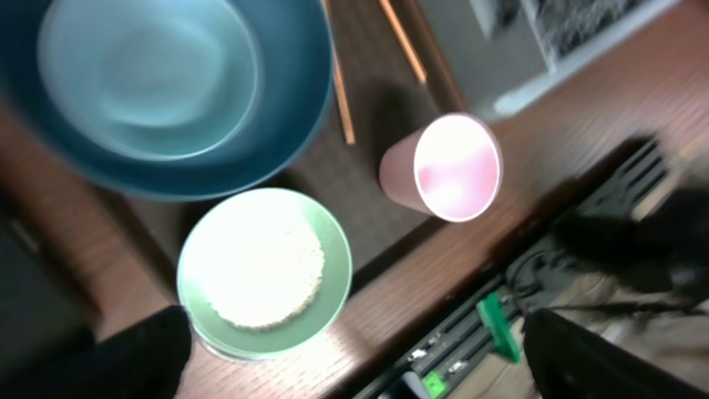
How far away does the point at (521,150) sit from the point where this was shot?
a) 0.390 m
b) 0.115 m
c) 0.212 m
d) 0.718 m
a) 0.390 m
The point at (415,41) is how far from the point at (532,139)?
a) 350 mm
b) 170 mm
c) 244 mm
b) 170 mm
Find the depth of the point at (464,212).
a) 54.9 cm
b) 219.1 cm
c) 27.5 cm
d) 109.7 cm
c) 27.5 cm
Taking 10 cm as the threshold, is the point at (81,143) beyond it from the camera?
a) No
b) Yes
b) Yes
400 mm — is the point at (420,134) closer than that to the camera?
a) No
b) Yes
b) Yes
